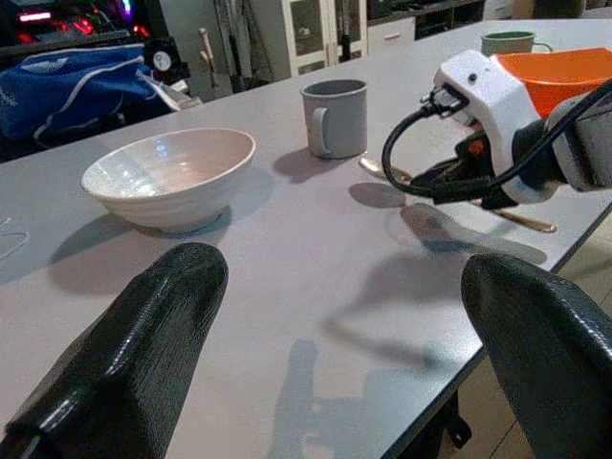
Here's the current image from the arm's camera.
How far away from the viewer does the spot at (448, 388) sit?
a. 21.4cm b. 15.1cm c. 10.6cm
a.
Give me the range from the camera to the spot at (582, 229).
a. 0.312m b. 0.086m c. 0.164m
a.
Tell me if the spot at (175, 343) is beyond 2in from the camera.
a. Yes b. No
a.
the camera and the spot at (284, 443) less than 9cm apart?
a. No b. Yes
a.
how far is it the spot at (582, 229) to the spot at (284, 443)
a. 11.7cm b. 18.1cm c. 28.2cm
c.
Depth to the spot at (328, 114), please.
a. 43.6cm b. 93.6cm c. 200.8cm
a.
